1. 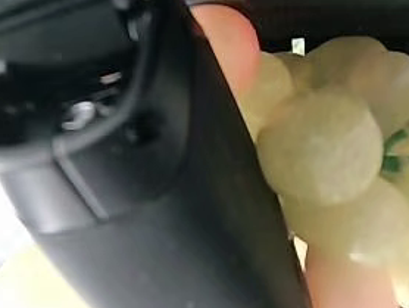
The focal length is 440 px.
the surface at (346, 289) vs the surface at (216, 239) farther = The surface at (346, 289).
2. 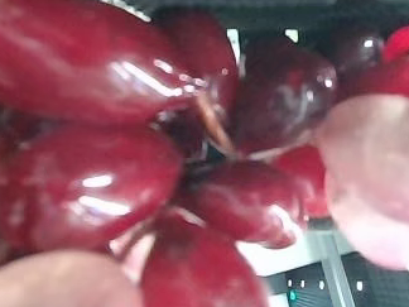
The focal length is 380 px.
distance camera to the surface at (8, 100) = 76 millimeters.
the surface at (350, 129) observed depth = 81 millimeters.
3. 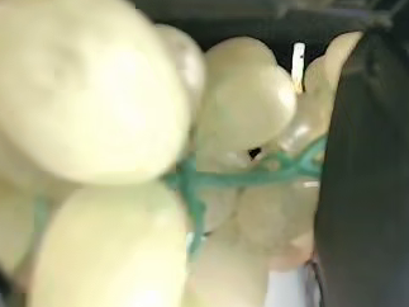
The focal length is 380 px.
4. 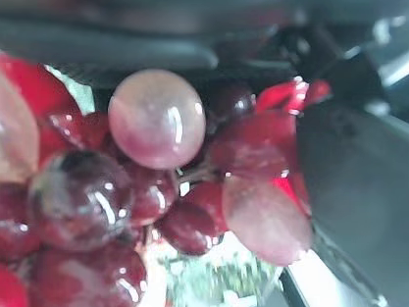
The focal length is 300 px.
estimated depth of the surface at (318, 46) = 56 millimeters.
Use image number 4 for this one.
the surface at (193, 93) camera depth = 76 millimeters.
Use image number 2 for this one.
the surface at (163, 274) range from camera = 85 millimeters.
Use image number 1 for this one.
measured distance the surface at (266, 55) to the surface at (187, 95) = 47 millimeters.
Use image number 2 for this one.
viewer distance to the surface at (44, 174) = 77 millimeters.
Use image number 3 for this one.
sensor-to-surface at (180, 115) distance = 65 millimeters.
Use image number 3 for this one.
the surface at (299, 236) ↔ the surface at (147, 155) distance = 40 millimeters.
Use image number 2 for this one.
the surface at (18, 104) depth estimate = 77 millimeters.
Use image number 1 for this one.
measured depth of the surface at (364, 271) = 83 millimeters.
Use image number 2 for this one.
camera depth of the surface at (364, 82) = 83 millimeters.
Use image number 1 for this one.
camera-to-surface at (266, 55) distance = 97 millimeters.
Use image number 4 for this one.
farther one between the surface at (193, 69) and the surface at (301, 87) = The surface at (301, 87).
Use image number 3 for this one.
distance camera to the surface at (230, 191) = 85 millimeters.
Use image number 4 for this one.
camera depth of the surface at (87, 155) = 68 millimeters.
